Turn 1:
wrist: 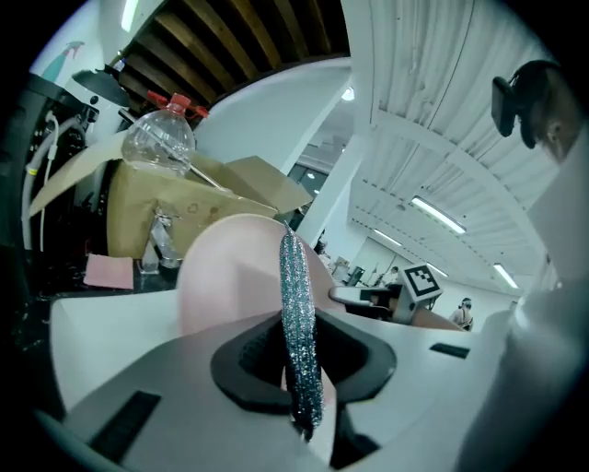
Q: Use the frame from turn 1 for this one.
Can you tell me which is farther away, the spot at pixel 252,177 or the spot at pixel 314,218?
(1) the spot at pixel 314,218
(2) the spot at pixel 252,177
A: (1)
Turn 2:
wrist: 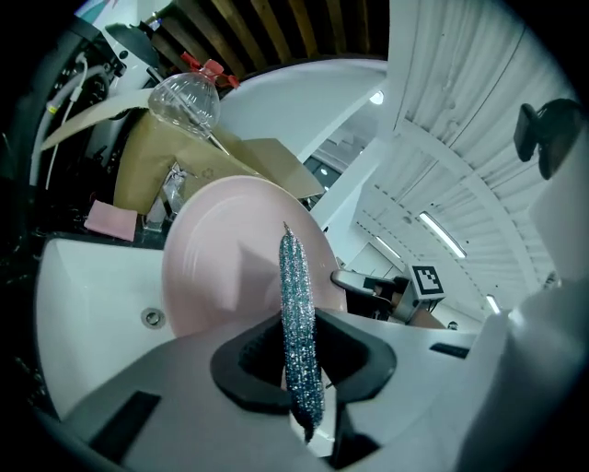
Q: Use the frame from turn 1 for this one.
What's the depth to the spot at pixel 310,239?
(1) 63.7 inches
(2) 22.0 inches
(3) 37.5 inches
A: (1)
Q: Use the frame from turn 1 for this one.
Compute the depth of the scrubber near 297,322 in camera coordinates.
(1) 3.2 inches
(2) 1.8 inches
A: (1)
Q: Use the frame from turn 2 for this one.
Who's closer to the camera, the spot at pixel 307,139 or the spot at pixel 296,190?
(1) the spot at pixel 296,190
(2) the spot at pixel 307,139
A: (1)
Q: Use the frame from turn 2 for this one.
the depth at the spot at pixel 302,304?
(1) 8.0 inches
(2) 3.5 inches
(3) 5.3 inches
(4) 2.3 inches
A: (2)
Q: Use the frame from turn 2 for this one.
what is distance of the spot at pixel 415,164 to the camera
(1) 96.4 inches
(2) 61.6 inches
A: (2)
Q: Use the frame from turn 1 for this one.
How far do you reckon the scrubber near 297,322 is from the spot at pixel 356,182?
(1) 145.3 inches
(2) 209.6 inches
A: (1)
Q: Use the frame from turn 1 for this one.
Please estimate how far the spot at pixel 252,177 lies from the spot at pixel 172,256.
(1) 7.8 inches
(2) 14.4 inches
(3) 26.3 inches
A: (3)
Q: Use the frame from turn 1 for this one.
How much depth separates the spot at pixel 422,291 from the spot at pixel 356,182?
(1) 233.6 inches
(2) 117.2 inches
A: (2)
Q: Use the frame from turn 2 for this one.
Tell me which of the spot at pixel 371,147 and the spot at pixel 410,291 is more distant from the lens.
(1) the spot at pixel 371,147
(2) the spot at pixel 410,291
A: (1)
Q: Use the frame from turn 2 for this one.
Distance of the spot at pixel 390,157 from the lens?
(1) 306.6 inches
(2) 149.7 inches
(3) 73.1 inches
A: (3)
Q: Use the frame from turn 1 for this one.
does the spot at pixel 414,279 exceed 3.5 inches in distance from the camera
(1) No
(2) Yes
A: (2)
